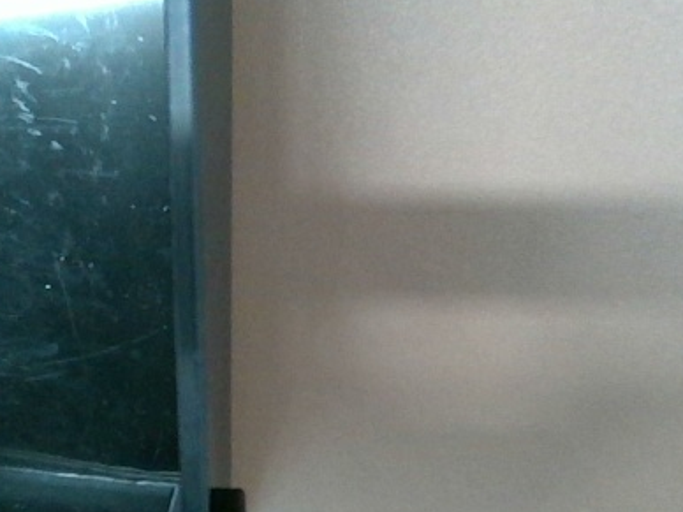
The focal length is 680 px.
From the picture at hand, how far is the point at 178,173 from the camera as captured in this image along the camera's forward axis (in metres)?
0.09

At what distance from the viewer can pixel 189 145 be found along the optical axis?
0.304 feet

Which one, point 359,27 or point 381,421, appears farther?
point 381,421

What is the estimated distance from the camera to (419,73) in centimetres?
19.2

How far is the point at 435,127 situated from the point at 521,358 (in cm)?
7.3

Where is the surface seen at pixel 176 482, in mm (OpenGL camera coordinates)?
(-44, -61, -175)

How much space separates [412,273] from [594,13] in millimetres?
84

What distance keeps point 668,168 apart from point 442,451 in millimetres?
104

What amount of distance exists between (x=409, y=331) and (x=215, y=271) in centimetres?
9.1

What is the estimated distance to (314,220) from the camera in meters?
0.20

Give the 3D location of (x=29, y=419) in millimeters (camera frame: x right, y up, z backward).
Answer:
(-98, -52, -203)

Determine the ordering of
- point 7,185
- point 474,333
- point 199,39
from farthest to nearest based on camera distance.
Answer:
1. point 474,333
2. point 7,185
3. point 199,39

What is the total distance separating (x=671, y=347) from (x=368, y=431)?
0.302ft

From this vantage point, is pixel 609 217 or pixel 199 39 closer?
pixel 199 39

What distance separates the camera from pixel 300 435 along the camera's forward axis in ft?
0.71

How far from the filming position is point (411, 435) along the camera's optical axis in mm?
215

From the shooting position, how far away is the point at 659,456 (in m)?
0.22

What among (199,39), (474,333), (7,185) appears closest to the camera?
(199,39)

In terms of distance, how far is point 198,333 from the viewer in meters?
0.10

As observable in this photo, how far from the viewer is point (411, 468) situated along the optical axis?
0.714ft

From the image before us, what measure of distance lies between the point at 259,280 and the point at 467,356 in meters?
0.07

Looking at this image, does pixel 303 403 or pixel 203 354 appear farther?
pixel 303 403

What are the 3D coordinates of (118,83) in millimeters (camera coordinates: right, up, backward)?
(-61, 47, -182)
